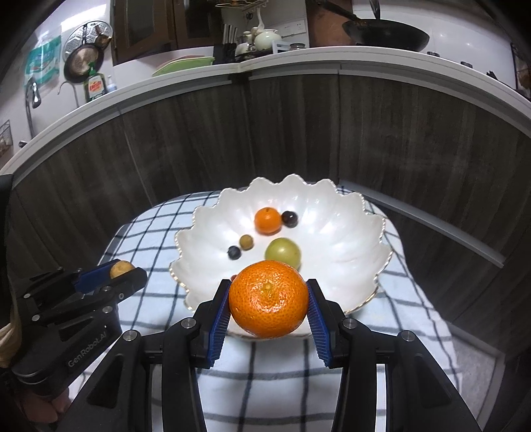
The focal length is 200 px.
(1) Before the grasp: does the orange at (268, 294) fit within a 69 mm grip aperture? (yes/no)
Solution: yes
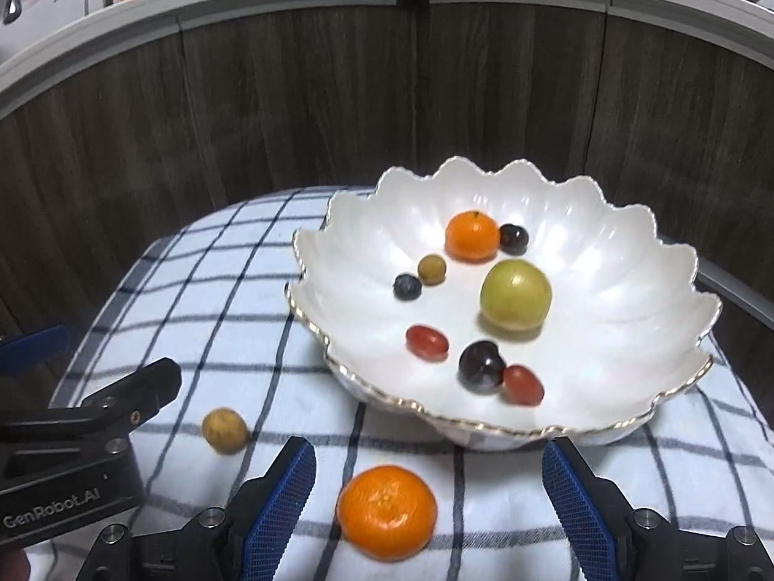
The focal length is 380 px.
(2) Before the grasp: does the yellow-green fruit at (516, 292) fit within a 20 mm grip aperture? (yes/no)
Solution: no
